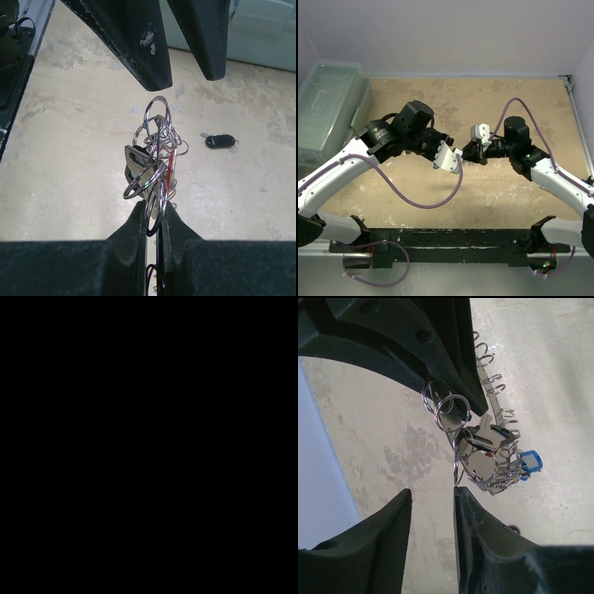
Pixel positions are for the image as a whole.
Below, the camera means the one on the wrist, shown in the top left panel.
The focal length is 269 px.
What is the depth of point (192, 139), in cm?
42.4
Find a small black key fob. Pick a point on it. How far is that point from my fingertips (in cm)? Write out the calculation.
Where the fingertips would meet: at (155, 199), depth ≈ 14.8 cm
Small black key fob: at (219, 141), depth ≈ 42.2 cm
Forward = object depth - fingertip depth = 42.2 - 14.8 = 27.4 cm
Right of the fingertips ≈ 9.7 cm
Down from the fingertips ≈ -4.2 cm
Straight-line distance = √(forward² + right² + down²) = √(27.4² + 9.7² + (-4.2)²) = 29.4 cm
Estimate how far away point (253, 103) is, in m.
0.485
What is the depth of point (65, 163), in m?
0.372
